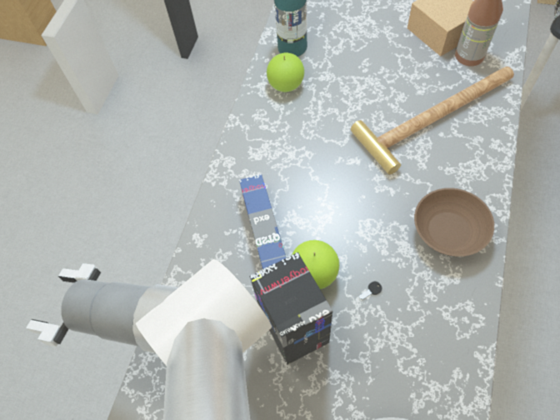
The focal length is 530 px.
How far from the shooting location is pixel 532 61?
82.51 inches

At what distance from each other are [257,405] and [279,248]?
0.23 metres

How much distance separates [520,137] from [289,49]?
1.23m

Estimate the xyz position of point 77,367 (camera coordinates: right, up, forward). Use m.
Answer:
(-0.639, -0.497, 1.621)

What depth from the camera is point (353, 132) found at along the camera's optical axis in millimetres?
942

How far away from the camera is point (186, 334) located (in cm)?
52.5

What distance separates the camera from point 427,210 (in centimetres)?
86.2

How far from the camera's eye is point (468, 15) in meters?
0.94

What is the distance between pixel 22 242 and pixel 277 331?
1518mm

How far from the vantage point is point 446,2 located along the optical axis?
1012 mm

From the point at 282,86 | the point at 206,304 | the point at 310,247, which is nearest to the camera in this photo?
the point at 206,304

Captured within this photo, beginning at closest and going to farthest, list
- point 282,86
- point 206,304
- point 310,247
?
point 206,304, point 310,247, point 282,86

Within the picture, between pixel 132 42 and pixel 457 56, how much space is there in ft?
5.47

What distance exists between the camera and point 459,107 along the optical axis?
95.7cm

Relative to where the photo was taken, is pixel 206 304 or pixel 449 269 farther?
pixel 449 269

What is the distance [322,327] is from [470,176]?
40.0 cm

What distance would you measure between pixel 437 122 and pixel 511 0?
13.80 inches

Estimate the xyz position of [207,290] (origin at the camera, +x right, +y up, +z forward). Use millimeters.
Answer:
(-78, -86, 556)

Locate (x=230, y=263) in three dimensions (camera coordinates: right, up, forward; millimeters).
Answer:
(-81, -87, 852)

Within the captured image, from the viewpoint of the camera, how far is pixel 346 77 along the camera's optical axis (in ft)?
3.35

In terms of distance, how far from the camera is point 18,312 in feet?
5.64

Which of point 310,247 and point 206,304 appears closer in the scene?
point 206,304
